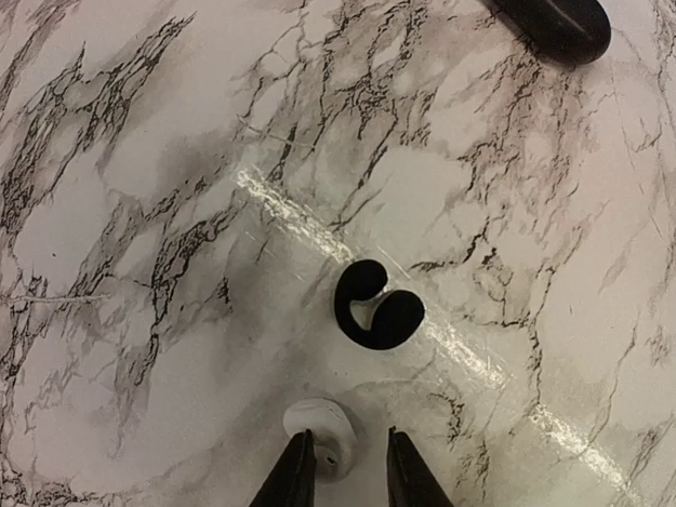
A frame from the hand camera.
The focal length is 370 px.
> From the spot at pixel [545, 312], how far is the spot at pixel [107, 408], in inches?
6.3in
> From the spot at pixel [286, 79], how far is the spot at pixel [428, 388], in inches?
4.5in
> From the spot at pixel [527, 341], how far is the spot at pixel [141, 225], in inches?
5.4in
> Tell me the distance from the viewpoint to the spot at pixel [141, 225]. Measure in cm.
11.4cm
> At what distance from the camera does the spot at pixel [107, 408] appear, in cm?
10.8cm
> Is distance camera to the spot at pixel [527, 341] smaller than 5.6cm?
no
